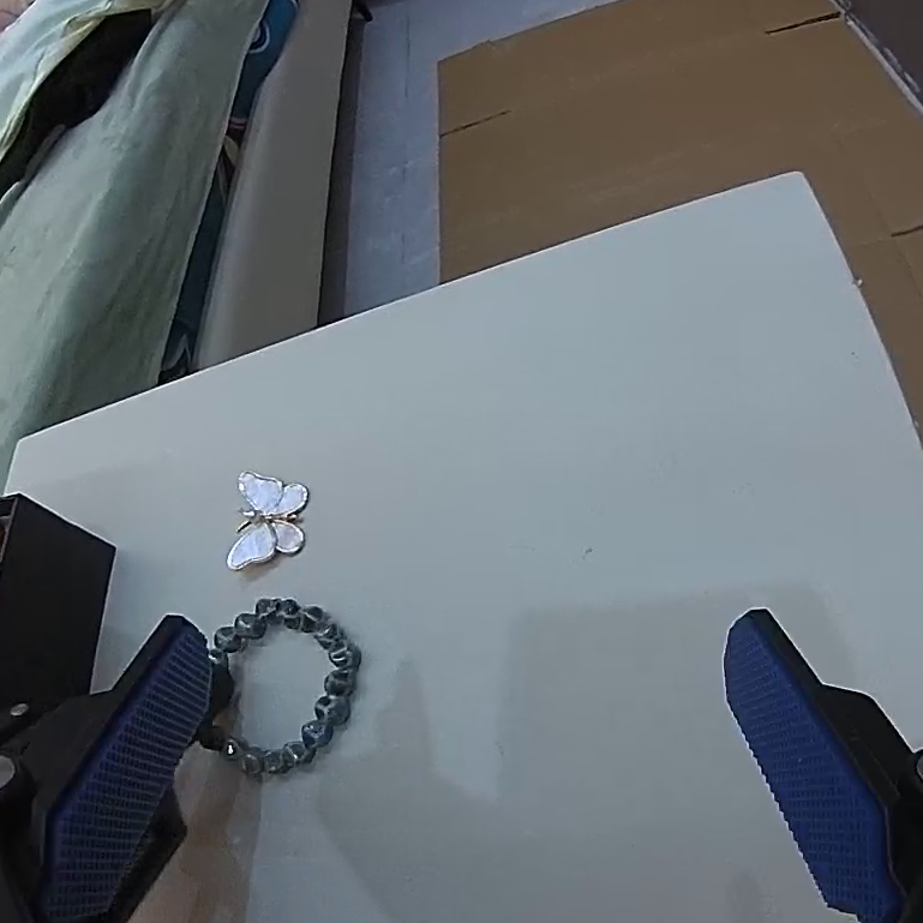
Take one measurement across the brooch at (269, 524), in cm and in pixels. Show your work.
Real size: about 3.5 cm
Edge pixels: (263, 565), (276, 478)
Apparent size = sqrt((276 - 263)^2 + (565 - 478)^2) = 88 px
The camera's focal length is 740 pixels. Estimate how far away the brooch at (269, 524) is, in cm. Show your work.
Distance from the camera = focal length * real size / apparent size = 740 * 3.5 / 88 = 29.4 cm
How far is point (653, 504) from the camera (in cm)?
22.3
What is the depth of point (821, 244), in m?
0.235
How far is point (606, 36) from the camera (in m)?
1.102
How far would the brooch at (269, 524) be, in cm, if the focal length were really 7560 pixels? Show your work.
Distance from the camera = focal length * real size / apparent size = 7560 * 3.5 / 88 = 300.7 cm
